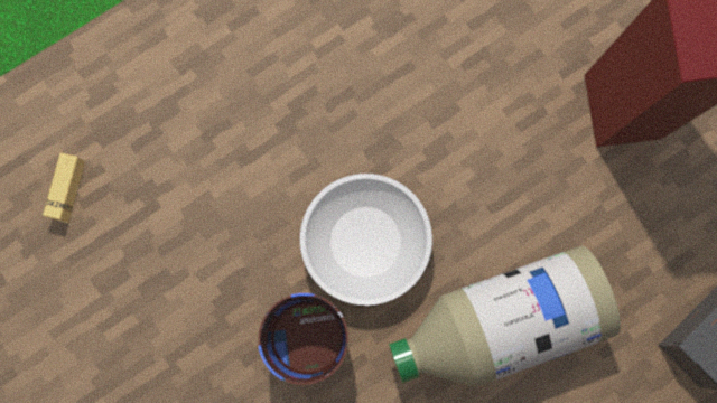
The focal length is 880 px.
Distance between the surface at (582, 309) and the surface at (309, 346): 20.4 cm
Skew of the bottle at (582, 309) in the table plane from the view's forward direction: 69 degrees
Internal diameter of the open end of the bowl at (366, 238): 9.1 cm
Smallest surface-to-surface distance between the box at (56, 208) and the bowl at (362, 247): 18.1 cm
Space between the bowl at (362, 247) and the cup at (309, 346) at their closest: 0.6 cm
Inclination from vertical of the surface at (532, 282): 50 degrees
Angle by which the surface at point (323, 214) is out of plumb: 39 degrees
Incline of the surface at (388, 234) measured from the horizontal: 0 degrees
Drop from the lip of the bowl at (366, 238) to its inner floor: 2.5 cm
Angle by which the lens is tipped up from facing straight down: 8 degrees
